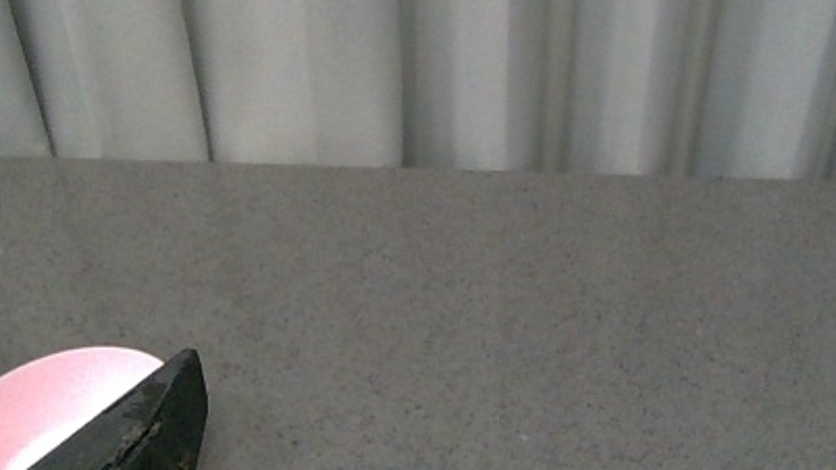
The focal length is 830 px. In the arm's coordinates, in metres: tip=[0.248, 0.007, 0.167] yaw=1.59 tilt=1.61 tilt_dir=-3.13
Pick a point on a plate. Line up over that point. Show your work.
Plate: at (28, 412)
Going straight down, the gripper lands: below the image
Error right in the image ≈ -0.246 m
Error up in the image ≈ 0.258 m
Image right, in the arm's axes = (cos(yaw), sin(yaw)) = (cos(1.59), sin(1.59)) = (-0.019, 1.000)
Image up, in the arm's axes = (-sin(yaw), cos(yaw)) = (-1.000, -0.019)
Move = error right · image right + error up · image up = -0.246 · (-0.019, 1.000) + 0.258 · (-1.000, -0.019) = (-0.253, -0.251) m
Target = tip + move = (0.248, 0.007) + (-0.253, -0.251) = (-0.005, -0.244) m
Distance to move = √((-0.253)² + (-0.251)²) = 0.356 m
Lined up to begin with (within 0.02 m)? 0.356 ≥ 0.02, so no
